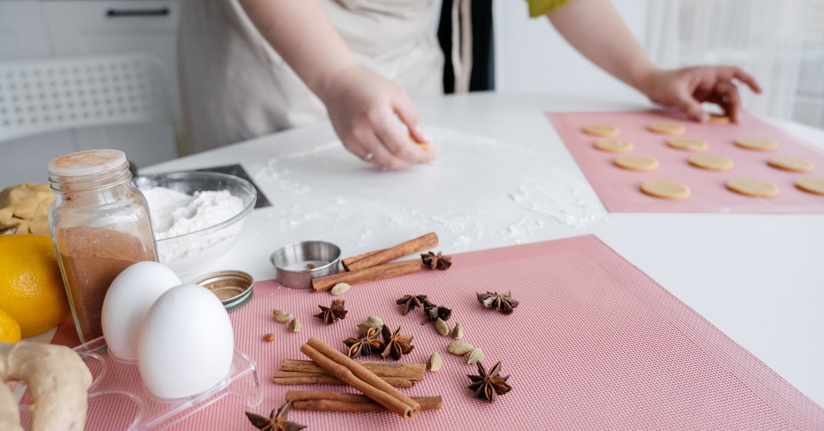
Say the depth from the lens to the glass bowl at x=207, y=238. 18.1 inches
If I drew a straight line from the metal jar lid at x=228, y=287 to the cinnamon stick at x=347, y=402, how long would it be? 5.8 inches
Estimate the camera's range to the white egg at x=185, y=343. 12.8 inches
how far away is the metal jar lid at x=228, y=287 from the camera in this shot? 17.9 inches
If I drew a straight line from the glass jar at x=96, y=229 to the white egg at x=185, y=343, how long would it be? 3.8 inches
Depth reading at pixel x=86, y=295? 15.1 inches
